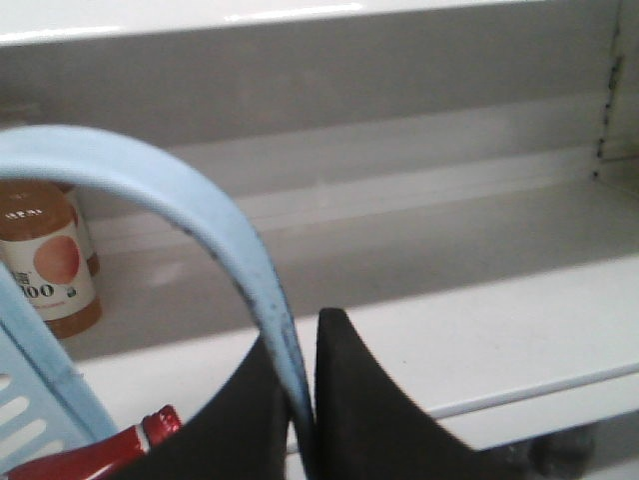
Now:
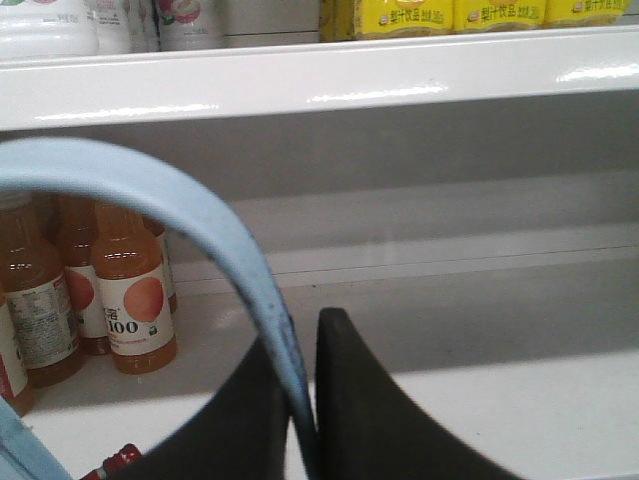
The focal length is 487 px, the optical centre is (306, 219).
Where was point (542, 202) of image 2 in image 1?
[462, 138]
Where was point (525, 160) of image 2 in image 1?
[446, 97]
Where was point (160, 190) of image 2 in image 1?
moved
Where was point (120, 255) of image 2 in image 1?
[24, 214]
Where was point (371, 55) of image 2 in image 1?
out of view
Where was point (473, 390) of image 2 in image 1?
[400, 322]
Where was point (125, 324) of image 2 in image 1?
[39, 288]
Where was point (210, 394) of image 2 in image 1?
[139, 351]
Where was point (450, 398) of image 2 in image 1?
[379, 331]
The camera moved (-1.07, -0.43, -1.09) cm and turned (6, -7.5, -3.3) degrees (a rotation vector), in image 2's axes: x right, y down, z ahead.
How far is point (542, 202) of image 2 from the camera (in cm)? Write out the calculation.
Same point in image 1: (462, 138)
Lens distortion: small
Without the rotation = (462, 138) rotated by (-6, 7.5, 3.3) degrees = (537, 198)
Parallax in x = 537 - 542 = -5 px, too small to triangulate
Depth ≈ 65.3 cm
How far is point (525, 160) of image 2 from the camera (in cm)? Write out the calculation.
Same point in image 1: (446, 97)
Lens distortion: small
Without the rotation = (446, 97) rotated by (-6, 7.5, 3.3) degrees = (520, 156)
Parallax in x = 520 - 525 = -5 px, too small to triangulate
Depth ≈ 62.9 cm
